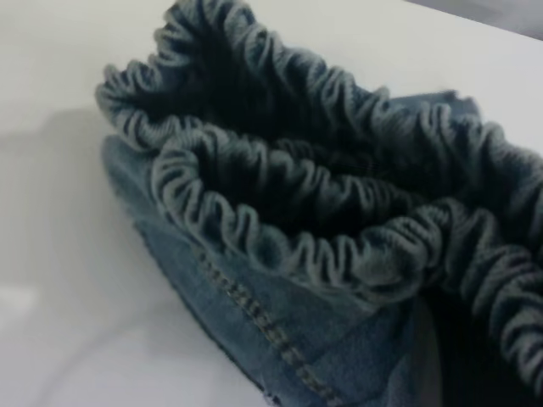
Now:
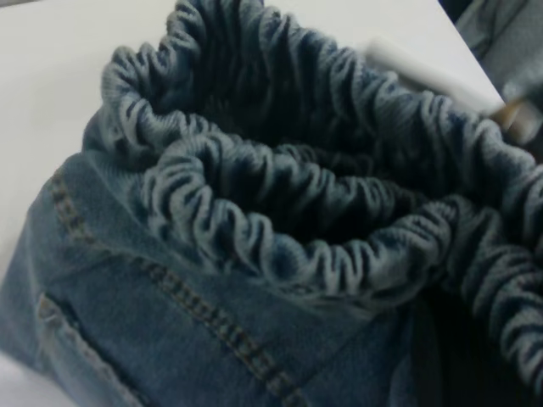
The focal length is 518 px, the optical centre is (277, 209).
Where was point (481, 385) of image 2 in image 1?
on the gripper
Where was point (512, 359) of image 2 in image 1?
on the gripper
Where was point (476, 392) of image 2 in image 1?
on the gripper
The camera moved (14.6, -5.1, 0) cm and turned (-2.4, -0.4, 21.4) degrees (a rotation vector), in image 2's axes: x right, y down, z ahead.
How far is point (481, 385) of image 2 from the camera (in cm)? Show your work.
Same point in image 1: it moves with the camera, so can't triangulate
Estimated depth: about 8.7 cm
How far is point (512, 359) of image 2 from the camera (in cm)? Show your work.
Same point in image 1: it moves with the camera, so can't triangulate
Estimated depth: about 10.4 cm
